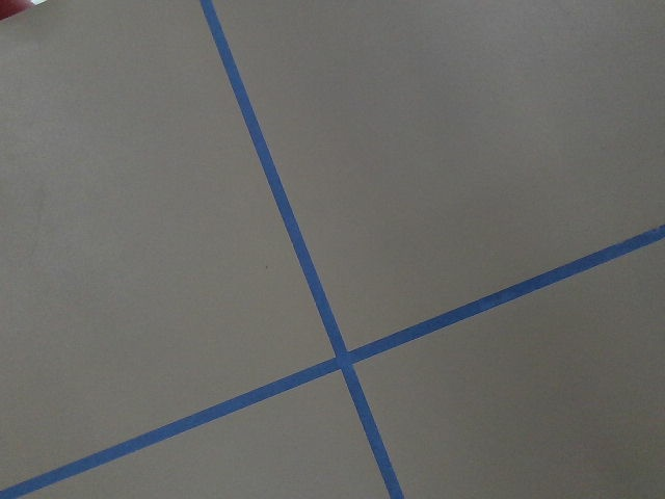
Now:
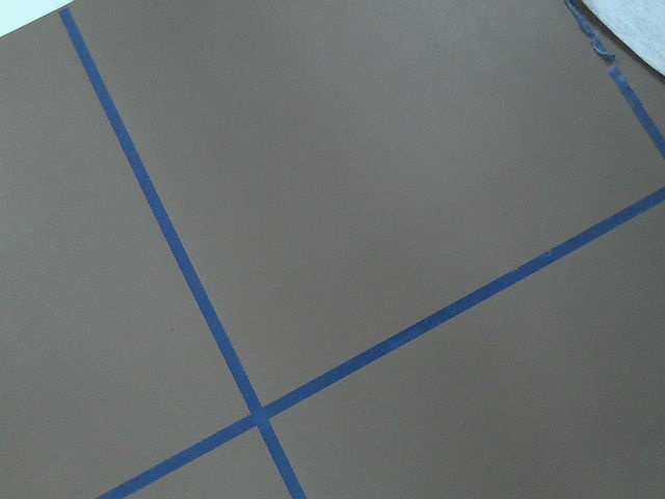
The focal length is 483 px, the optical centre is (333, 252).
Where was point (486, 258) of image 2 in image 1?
[591, 228]
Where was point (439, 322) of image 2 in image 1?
[534, 288]
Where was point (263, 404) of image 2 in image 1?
[348, 349]
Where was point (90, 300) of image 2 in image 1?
[189, 231]
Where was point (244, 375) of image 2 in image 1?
[333, 319]
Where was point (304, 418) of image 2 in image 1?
[389, 368]
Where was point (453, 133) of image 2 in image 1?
[568, 98]
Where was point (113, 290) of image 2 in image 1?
[212, 223]
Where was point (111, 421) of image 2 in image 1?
[200, 349]
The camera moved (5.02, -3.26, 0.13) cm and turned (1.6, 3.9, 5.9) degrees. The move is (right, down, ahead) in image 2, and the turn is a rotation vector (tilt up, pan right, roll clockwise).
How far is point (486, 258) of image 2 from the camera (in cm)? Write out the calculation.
In image 1: (591, 228)
Lens distortion: small
With the camera's turn undone = (591, 228) rotated by (-1.6, -3.9, -5.9) degrees = (547, 218)
Disparity in x = 547 - 486 = 61 px
Pixels from centre = 547 - 333 = 214 px
Depth = (focal length * move right - pixels from centre * move ahead) / disparity = (483 * 5.02 - 214 * 0.13) / 61 = (2424.66 - 27.82) / 61 = 2396.84 / 61 = 39.3 cm
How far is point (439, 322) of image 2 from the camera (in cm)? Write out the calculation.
In image 1: (534, 288)
Lens distortion: small
With the camera's turn undone = (534, 288) rotated by (-1.6, -3.9, -5.9) degrees = (500, 282)
Disparity in x = 500 - 439 = 61 px
Pixels from centre = 500 - 333 = 167 px
Depth = (focal length * move right - pixels from centre * move ahead) / disparity = (483 * 5.02 - 167 * 0.13) / 61 = (2424.66 - 21.71) / 61 = 2402.95 / 61 = 39.4 cm
